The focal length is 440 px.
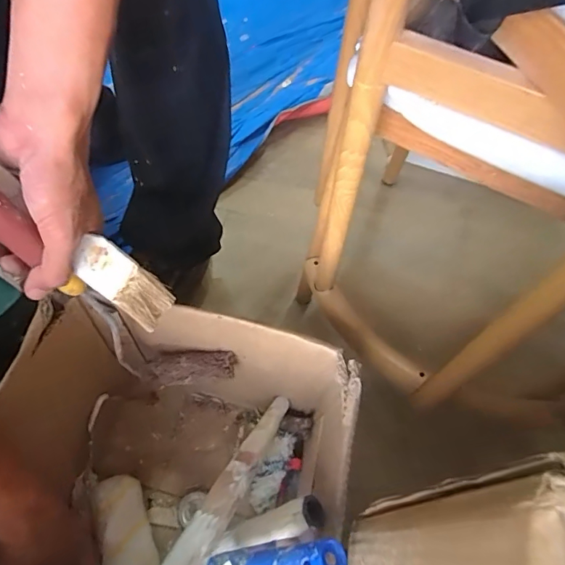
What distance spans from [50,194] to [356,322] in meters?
0.378

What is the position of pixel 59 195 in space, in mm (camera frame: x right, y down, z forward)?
(-147, -57, 284)

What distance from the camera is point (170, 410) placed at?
0.610 metres

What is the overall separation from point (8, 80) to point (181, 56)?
15.8 cm

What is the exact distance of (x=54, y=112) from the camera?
272 mm

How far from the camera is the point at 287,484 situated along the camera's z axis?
541mm

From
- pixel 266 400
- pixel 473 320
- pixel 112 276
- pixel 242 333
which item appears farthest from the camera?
pixel 473 320

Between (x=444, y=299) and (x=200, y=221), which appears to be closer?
(x=200, y=221)

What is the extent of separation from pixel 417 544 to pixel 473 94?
10.28 inches

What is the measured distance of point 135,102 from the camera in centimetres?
38.8

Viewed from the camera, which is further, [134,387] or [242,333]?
[134,387]

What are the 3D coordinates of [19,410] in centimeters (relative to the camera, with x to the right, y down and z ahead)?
(-25.4, 12.4, 40.5)

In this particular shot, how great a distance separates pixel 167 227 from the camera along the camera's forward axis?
0.542 m

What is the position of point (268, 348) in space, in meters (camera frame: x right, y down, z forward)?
(-0.015, 0.067, 0.445)

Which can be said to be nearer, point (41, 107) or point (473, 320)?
point (41, 107)

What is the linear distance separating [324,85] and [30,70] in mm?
760

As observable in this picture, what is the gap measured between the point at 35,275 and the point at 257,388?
0.321 metres

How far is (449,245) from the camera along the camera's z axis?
82.2 cm

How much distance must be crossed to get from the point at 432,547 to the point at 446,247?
70.8cm

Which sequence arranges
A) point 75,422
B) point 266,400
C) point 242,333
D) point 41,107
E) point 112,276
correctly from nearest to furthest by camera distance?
point 41,107
point 112,276
point 242,333
point 75,422
point 266,400

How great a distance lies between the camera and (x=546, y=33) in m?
0.259

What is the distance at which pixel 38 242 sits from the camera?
0.296 metres

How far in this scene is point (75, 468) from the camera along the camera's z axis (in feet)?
1.633
